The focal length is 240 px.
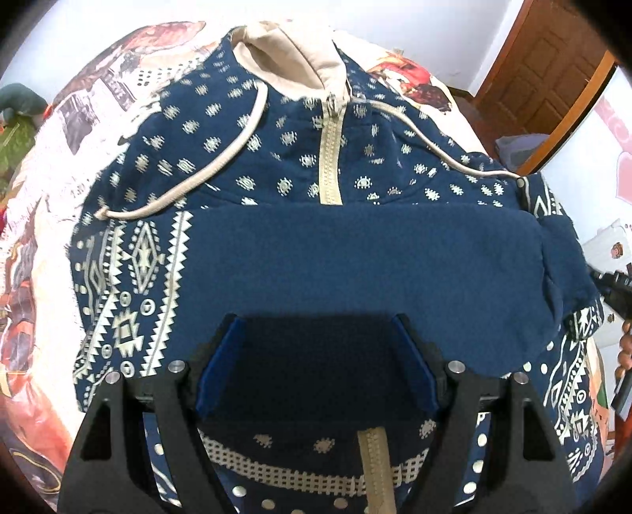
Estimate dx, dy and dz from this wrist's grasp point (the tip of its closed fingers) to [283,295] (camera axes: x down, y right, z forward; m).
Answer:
(-0.014, -0.017, -0.008)

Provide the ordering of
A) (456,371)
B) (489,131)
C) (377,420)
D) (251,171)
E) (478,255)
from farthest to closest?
1. (489,131)
2. (251,171)
3. (478,255)
4. (377,420)
5. (456,371)

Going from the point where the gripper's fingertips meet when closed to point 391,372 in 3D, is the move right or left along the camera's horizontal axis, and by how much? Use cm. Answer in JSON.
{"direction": "right", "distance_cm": 3.7}

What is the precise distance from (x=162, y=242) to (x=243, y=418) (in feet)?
0.394

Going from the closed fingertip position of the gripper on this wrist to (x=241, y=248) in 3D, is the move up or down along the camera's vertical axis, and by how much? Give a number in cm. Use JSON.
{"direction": "up", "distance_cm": 3.8}

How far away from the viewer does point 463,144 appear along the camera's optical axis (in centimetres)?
23.8

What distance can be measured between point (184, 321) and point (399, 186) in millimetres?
172

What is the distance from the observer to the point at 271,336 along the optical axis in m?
0.116

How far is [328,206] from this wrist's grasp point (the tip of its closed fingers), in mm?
63

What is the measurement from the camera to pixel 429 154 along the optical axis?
17.9cm

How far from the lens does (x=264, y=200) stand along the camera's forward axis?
155 mm

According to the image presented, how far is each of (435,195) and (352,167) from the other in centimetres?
6.8

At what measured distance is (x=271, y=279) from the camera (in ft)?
0.416

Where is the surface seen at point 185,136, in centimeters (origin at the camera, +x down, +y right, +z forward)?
(-8.1, -9.0, 13.4)

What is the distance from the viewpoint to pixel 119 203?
0.138 meters

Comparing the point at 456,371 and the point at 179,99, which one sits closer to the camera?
the point at 456,371

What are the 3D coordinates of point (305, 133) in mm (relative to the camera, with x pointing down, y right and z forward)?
(-85, -8, 156)

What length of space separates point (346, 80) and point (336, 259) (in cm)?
15.6

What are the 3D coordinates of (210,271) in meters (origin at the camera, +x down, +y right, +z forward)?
(0.010, -0.063, 0.133)

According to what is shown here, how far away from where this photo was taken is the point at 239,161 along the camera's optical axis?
147 millimetres

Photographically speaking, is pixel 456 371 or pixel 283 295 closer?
pixel 456 371

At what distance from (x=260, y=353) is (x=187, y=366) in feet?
0.154

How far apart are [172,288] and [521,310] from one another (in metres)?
0.227

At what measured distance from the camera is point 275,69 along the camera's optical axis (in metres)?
0.195

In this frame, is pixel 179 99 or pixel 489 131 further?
pixel 489 131

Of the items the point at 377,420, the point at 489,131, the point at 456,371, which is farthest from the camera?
the point at 489,131

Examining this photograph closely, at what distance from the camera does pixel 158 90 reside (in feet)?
0.605
